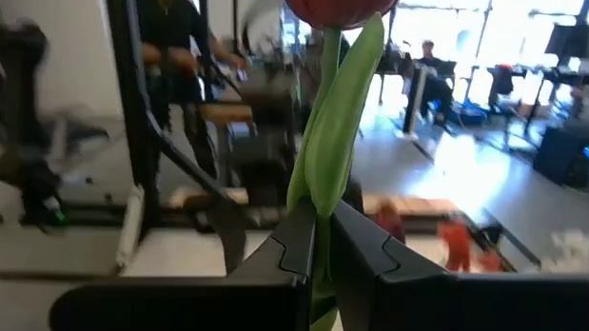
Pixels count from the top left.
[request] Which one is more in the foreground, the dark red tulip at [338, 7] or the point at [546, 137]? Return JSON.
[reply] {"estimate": "dark red tulip at [338, 7]"}
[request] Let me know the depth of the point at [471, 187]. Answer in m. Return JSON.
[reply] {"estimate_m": 2.74}
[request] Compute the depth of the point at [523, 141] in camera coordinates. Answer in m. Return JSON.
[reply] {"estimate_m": 3.65}
